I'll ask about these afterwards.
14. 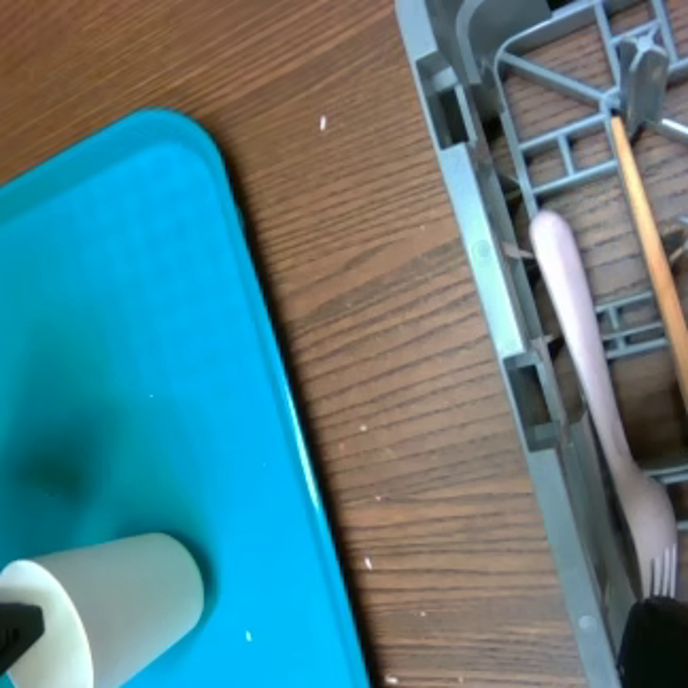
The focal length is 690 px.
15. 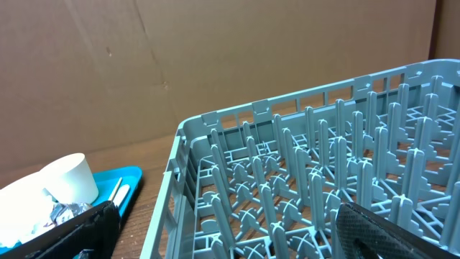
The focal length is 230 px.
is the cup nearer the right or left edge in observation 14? Left
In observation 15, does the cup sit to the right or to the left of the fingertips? Left
